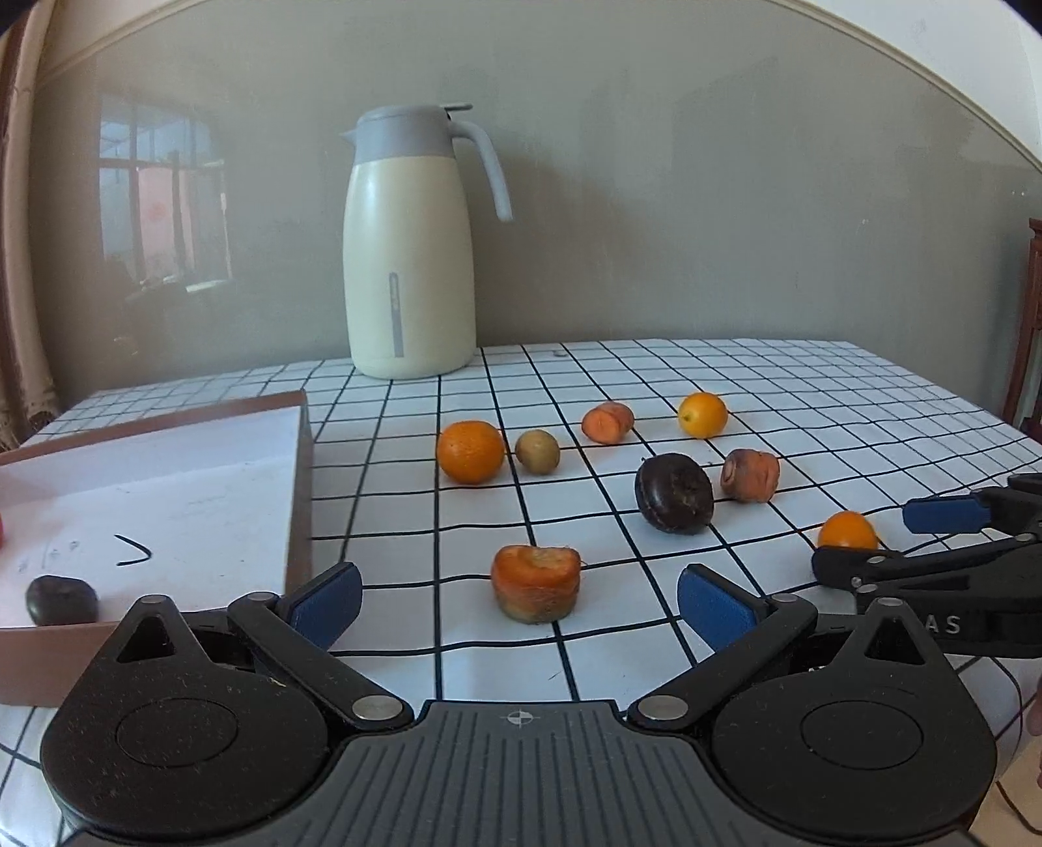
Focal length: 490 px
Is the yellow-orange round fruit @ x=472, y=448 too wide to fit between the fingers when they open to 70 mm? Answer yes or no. No
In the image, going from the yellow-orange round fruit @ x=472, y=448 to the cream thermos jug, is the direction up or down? Up
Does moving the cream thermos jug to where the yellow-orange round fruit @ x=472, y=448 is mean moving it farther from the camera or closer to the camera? Closer
